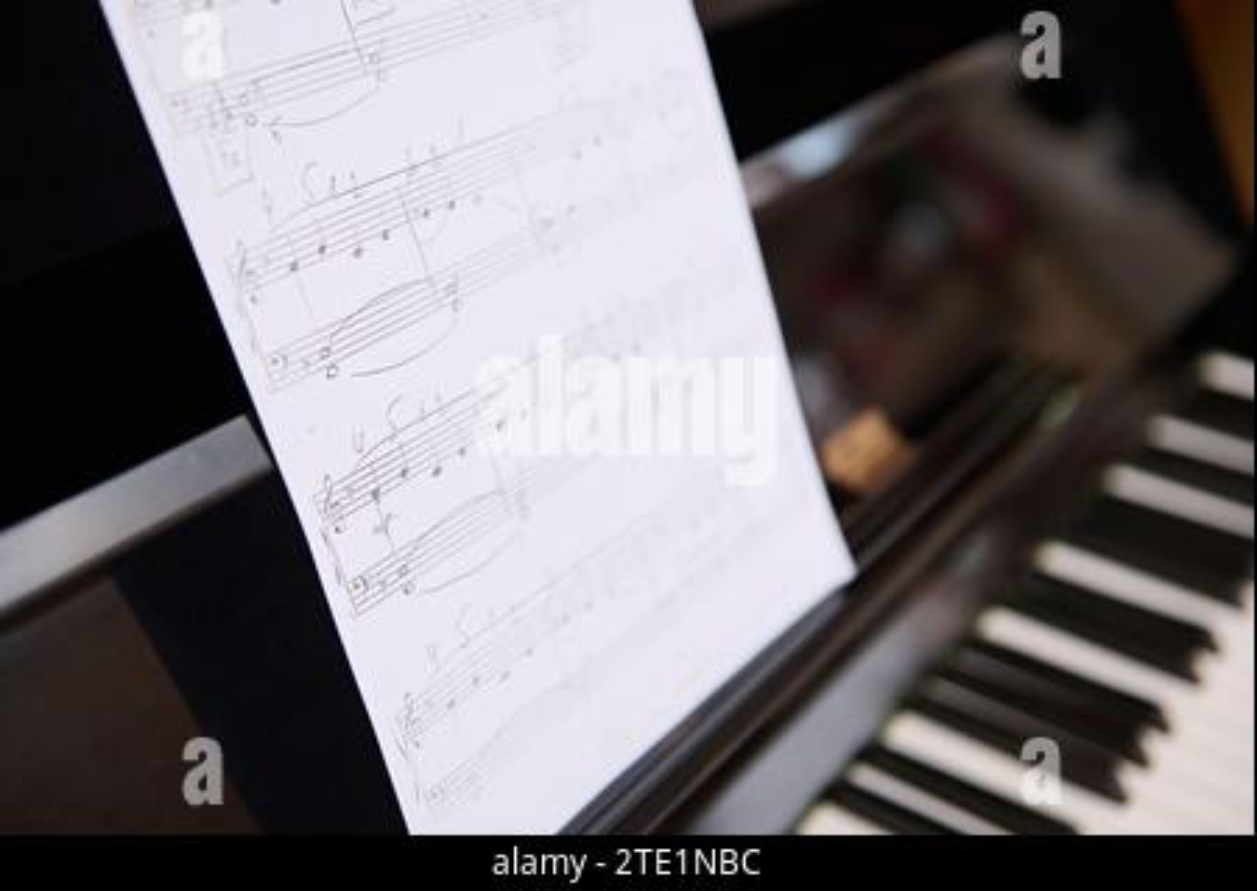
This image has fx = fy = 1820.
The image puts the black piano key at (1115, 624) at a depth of 0.72m.
